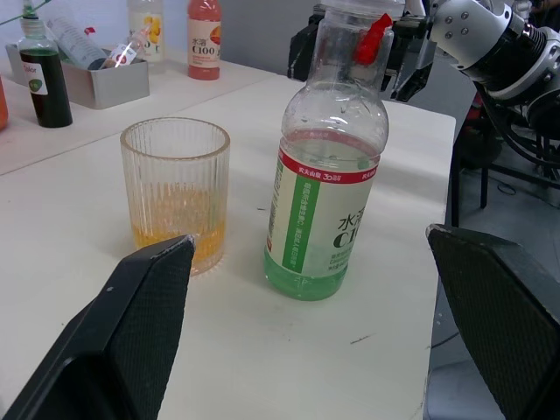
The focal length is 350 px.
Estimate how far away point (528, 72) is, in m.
0.288
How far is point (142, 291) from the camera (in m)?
0.067
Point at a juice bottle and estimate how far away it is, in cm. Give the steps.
Position in the image: (205, 12)
Endpoints: (188, 40), (220, 40)
Apparent span = 220 − 188 = 32 px
Real span ≈ 5.9 cm
Distance = focal length × real span ÷ apparent span = 350 × 5.9 ÷ 32 = 64.5 cm
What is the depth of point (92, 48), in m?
0.534
